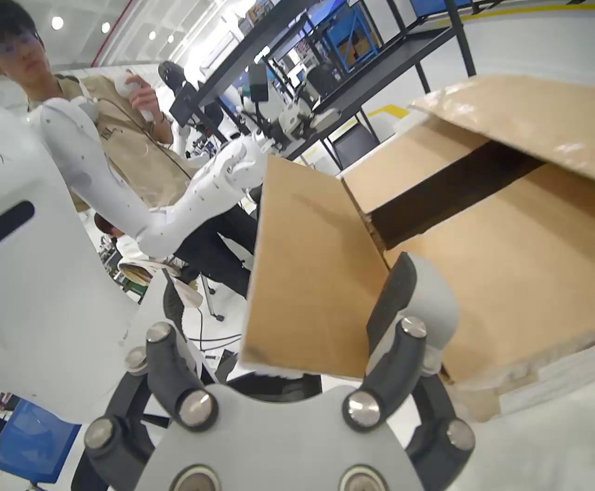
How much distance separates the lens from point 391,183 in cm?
27.8

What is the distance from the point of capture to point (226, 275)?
1.111 m

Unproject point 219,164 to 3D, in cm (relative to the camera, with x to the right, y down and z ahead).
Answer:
(-15.4, -18.8, 51.7)

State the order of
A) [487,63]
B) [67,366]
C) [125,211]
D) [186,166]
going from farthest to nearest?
1. [487,63]
2. [186,166]
3. [125,211]
4. [67,366]

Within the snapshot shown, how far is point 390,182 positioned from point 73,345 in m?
0.491

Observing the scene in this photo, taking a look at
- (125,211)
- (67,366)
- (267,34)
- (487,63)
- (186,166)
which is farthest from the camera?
(487,63)

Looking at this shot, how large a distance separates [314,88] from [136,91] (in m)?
0.637

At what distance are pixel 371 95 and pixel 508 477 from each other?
0.906 m

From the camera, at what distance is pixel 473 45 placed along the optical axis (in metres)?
1.781

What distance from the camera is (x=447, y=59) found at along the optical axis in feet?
6.394

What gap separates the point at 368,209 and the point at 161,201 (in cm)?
79.2

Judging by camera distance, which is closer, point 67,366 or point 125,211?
point 67,366

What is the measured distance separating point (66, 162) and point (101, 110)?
0.514m

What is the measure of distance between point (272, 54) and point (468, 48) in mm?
1331

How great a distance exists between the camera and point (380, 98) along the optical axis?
7.884 ft

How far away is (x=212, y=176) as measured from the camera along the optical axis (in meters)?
0.522

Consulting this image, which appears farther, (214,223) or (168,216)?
(214,223)

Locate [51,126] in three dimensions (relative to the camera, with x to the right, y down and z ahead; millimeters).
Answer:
(-407, -214, 370)

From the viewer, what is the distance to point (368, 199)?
0.283m

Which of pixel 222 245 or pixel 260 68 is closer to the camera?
pixel 260 68

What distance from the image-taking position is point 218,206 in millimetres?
569

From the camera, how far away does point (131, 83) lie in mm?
716

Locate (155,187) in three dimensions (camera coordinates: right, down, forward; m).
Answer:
(-0.476, -0.216, 0.821)
